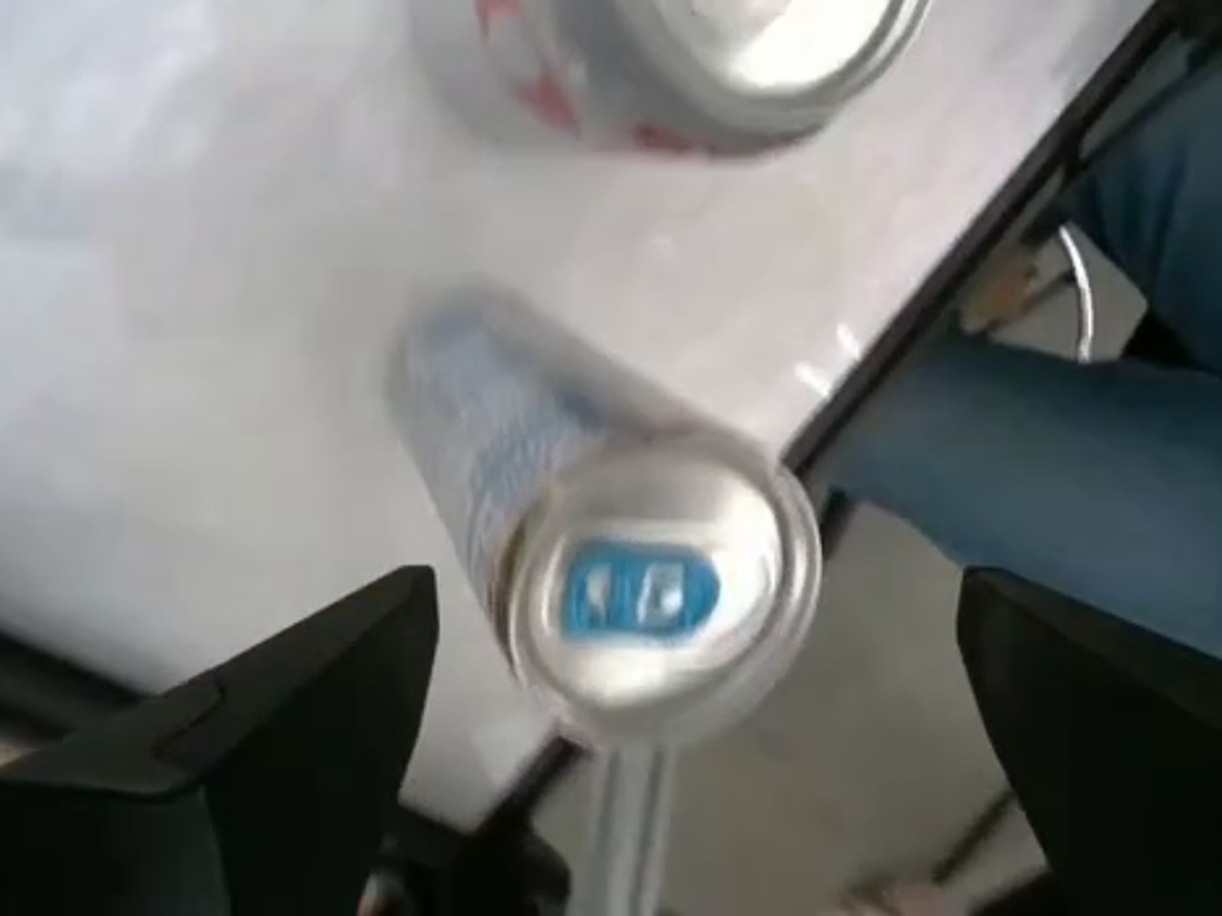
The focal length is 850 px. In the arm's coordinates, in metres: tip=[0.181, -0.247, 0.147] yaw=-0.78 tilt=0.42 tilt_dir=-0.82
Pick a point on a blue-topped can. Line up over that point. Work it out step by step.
Blue-topped can: at (621, 590)
Where the gripper would land: (637, 545)
Offset right in the image ≈ -0.004 m
Offset up in the image ≈ -0.006 m
Image right, in the arm's axes = (cos(yaw), sin(yaw)) = (cos(-0.78), sin(-0.78)) = (0.711, -0.703)
Image up, in the arm's axes = (-sin(yaw), cos(yaw)) = (0.703, 0.711)
Move = offset right × image right + offset up × image up = -0.004 × (0.711, -0.703) + (-0.006) × (0.703, 0.711) = (-0.007, -0.001) m
Goal = tip + move = (0.181, -0.247) + (-0.007, -0.001) = (0.174, -0.248) m
Length of the move = √((-0.007)² + (-0.001)²) = 0.007 m
Lined up already (within 0.02 m)? 0.007 < 0.02, so yes
